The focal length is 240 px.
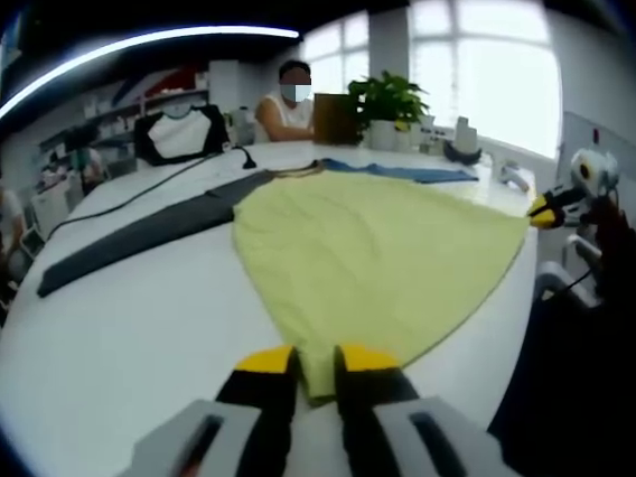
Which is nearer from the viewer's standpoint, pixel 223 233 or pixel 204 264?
pixel 204 264

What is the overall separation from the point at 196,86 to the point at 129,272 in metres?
5.197

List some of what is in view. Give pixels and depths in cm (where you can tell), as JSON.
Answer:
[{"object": "dark strip", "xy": [132, 241], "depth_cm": 22.7}, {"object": "white table", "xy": [121, 336]}]

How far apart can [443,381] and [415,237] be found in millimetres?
162

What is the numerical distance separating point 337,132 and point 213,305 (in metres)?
1.011

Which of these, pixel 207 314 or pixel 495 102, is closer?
pixel 207 314

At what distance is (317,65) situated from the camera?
126.84 inches

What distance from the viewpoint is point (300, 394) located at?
0.318ft

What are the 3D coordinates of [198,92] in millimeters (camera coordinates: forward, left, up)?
(3716, 2482, 3063)

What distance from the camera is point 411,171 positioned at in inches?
20.83

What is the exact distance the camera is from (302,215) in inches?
10.96

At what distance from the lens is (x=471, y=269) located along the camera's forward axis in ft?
0.597

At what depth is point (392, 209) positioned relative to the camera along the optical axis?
300mm

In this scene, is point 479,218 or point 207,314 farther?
point 479,218

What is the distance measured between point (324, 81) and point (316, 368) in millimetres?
4131

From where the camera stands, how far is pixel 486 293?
15.3 cm

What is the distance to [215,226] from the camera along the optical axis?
0.264 m

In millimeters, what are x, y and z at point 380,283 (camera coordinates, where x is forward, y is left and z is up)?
(170, -47, -34)
